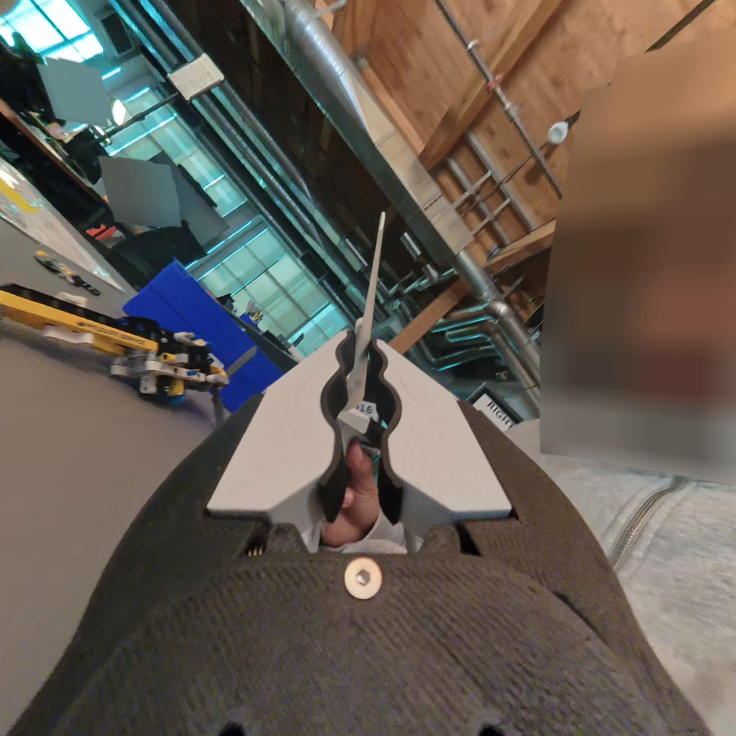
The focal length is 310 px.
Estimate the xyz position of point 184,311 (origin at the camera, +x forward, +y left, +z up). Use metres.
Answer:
(0.462, 0.275, 0.085)

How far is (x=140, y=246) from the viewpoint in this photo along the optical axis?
2.086 metres

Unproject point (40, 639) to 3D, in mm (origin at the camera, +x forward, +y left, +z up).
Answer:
(94, 100, -83)

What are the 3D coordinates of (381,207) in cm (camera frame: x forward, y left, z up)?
(394.8, -17.9, 205.6)

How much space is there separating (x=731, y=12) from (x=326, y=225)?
4.197m

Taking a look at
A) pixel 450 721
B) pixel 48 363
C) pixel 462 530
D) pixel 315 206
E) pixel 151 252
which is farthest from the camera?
pixel 315 206

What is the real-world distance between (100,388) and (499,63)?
282.6cm

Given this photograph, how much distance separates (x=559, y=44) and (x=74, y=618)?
313.3 centimetres

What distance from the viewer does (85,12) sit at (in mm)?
4683

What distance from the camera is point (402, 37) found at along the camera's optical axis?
2660 millimetres

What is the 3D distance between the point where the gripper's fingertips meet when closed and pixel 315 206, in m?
5.233

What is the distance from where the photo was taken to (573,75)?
6.617 feet

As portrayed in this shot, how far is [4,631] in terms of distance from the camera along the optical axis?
0.089 meters

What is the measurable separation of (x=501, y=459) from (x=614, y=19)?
291.9 cm

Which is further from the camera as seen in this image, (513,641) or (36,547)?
(36,547)

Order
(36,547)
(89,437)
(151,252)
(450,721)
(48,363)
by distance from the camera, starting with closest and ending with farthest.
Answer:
(450,721)
(36,547)
(89,437)
(48,363)
(151,252)

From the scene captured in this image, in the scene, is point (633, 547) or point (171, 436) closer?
point (633, 547)

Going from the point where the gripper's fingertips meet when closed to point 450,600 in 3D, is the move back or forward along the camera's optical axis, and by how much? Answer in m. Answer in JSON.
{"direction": "back", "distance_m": 0.105}

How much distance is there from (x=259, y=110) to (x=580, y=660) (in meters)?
6.144

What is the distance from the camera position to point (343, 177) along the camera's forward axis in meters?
4.132

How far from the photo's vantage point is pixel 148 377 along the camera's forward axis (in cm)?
27.2

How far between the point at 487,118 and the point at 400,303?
2194mm

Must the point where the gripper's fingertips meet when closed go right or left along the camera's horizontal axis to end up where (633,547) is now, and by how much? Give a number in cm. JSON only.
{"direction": "right", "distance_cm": 18.3}

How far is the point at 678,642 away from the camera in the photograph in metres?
0.168

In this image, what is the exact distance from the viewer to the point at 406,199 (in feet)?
8.972

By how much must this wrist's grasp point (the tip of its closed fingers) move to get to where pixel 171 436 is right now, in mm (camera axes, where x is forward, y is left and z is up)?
(115, 170, -74)
